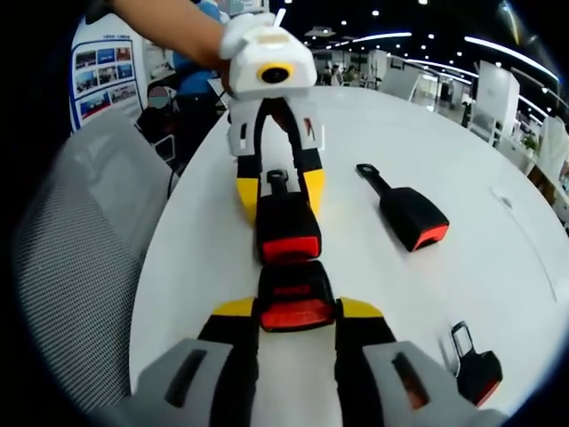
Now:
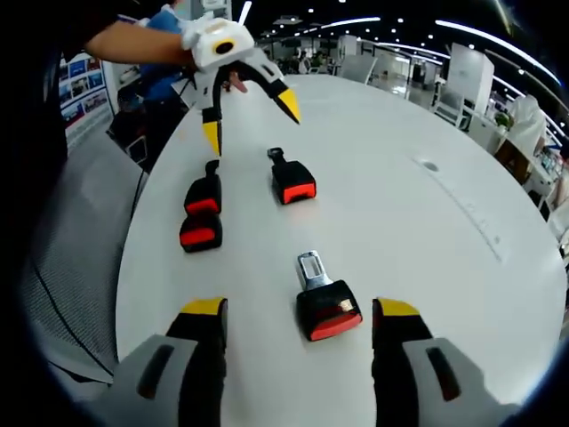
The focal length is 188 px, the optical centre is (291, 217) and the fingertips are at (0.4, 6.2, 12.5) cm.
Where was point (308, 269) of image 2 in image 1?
[462, 344]
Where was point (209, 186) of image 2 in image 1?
[289, 207]
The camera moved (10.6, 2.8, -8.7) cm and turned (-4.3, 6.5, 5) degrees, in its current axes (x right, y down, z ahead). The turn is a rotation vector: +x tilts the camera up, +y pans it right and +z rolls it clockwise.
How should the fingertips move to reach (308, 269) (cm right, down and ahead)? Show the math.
Same point in image 1: (462, 344)
Lens distortion: too large to triangulate
Depth by eye ≈ 18.3 cm
Right of the camera = (x - centre x) · depth / focal length = (308 - 291) · 18.3 / 188 = 1.7 cm
Down from the camera = (y - centre y) · depth / focal length = (269 - 217) · 18.3 / 188 = 5.1 cm
From the fingertips = (right, down, depth) - fingertips = (1.7, 5.1, 18.3) - (0.4, 6.2, 12.5) = (1.3, -1.1, 5.8) cm
If I closed now, would that point be between the fingertips? no
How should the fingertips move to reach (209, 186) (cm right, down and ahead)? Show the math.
Same point in image 1: (289, 207)
Lens distortion: too large to triangulate
Depth by eye ≈ 24.7 cm
Right of the camera ≈ -11.8 cm
Down from the camera ≈ -4.4 cm
From the fingertips = (right, down, depth) - fingertips = (-11.8, -4.4, 24.7) - (0.4, 6.2, 12.5) = (-12.2, -10.6, 12.2) cm
If I closed now, would that point be between the fingertips? no
